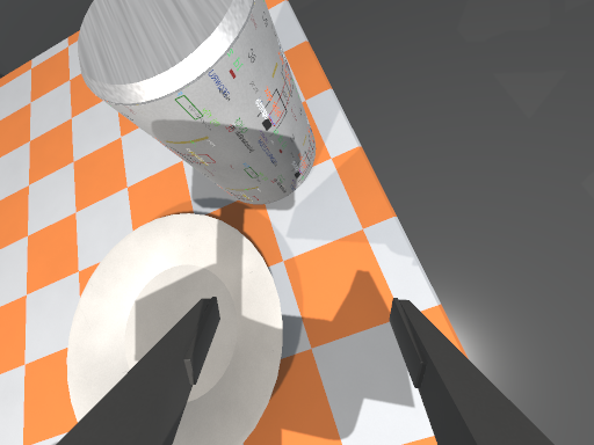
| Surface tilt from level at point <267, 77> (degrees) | 90 |
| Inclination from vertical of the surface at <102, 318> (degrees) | 70 |
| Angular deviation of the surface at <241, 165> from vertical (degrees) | 0 |
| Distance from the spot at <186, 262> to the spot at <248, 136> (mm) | 108 |
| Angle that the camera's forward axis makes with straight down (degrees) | 22 |
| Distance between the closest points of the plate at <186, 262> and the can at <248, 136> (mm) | 18 |
